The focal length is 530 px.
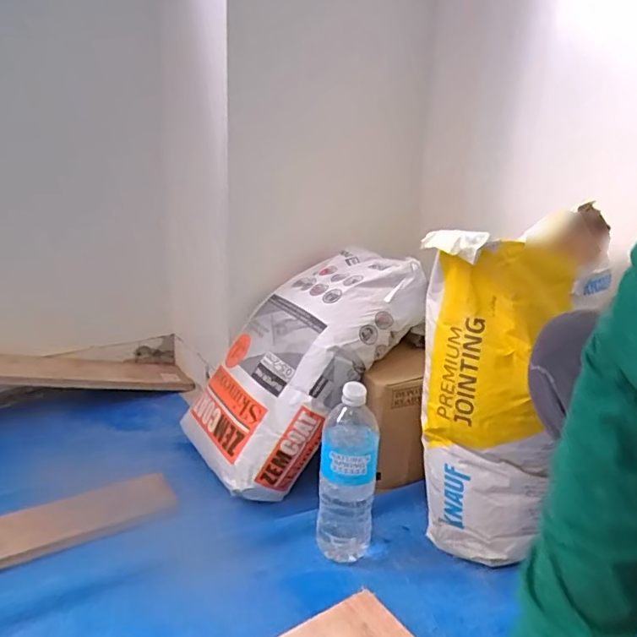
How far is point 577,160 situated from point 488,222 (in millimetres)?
214

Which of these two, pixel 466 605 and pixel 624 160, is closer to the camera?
pixel 466 605

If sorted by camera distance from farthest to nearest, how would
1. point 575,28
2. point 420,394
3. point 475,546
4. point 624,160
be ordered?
point 624,160 → point 575,28 → point 420,394 → point 475,546

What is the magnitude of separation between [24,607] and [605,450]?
673mm

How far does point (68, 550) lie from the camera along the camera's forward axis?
29.47 inches

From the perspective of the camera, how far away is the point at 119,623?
64.0cm

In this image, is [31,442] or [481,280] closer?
[481,280]

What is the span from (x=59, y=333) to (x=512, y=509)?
3.141 ft

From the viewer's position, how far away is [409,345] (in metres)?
0.949

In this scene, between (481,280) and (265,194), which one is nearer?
(481,280)

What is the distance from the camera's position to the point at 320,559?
75.8 centimetres

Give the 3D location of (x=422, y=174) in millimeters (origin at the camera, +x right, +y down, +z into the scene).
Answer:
(209, -288, 1064)

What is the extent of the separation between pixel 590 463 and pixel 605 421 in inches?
1.32

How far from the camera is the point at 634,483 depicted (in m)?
0.357

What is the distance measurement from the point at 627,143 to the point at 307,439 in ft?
2.936

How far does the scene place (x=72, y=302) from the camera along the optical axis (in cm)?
108.4

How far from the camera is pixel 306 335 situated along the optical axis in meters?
0.859

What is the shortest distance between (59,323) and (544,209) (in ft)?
3.457

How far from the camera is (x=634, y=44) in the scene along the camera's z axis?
1.019 meters

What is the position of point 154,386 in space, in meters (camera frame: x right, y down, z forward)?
(-0.374, 0.155, 1.211)

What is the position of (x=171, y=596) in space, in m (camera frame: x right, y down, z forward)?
(-0.189, 0.356, 0.682)

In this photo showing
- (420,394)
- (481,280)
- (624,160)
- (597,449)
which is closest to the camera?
(597,449)

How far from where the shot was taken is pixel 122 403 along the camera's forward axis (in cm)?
115.2
